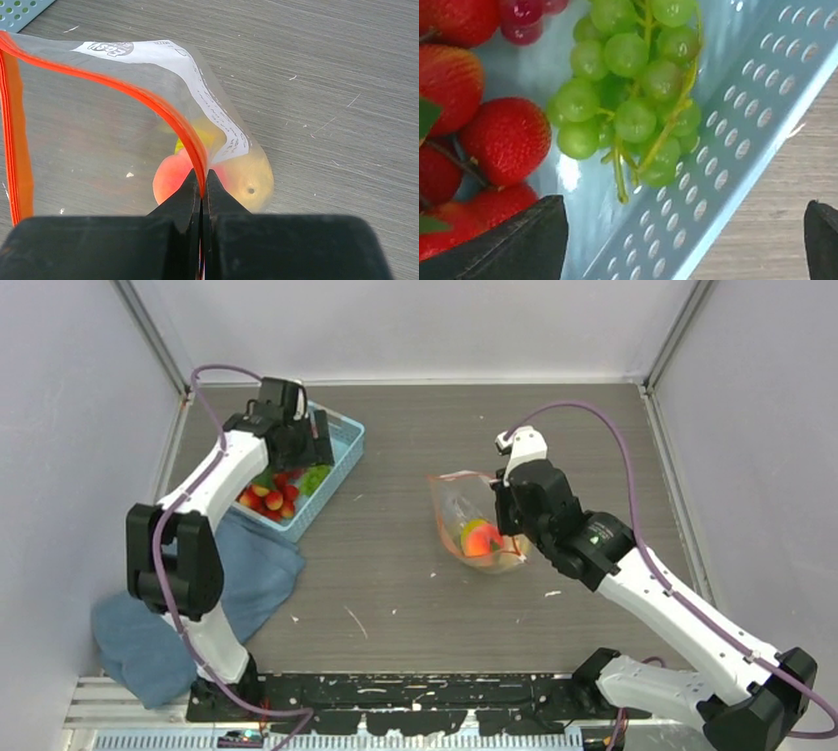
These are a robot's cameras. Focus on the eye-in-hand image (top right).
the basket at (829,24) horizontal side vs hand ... Right
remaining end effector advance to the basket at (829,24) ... 69 millimetres
